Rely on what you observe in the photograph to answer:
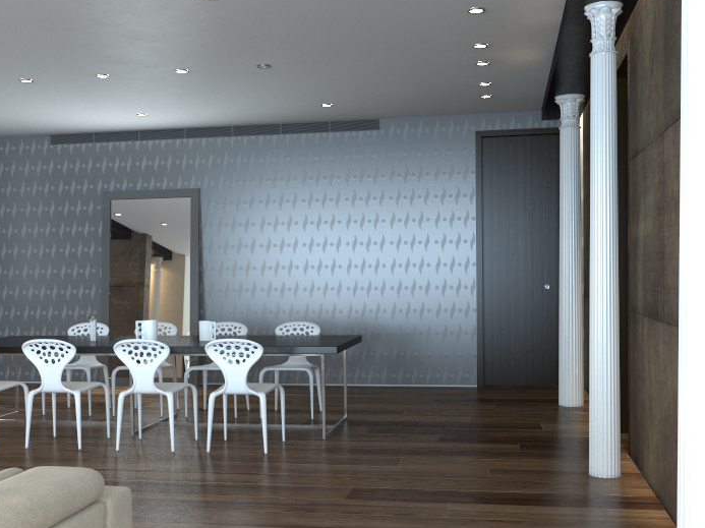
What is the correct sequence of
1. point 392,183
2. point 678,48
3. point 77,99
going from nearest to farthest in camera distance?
point 678,48 → point 77,99 → point 392,183

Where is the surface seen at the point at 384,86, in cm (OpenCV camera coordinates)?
(29, -163, 845)

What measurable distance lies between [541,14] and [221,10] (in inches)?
84.0

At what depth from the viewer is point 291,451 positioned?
6.48m

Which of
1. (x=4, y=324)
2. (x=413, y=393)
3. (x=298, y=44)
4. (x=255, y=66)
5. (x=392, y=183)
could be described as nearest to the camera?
(x=298, y=44)

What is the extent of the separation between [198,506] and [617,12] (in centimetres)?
384

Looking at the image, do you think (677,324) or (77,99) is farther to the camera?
(77,99)

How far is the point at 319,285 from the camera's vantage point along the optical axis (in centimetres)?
1028

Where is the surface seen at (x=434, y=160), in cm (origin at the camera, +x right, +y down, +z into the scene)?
(91, -114, 1007)

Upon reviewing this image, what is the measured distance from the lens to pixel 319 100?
29.6 feet

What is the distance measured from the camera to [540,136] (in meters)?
9.96

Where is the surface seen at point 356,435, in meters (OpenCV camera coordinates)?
(0.03, 1.36, 7.05)

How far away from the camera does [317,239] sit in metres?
10.3

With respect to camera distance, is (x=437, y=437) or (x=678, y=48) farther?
(x=437, y=437)

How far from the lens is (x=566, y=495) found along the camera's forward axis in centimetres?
511

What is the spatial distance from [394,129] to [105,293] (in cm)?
387

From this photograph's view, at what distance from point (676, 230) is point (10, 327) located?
28.5ft

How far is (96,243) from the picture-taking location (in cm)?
1073

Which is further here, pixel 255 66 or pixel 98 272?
pixel 98 272

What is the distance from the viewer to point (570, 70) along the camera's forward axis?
7.45 meters

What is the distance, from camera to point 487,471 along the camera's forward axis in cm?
575

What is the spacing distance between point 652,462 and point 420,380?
16.4 feet

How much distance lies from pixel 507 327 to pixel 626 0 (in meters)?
5.02
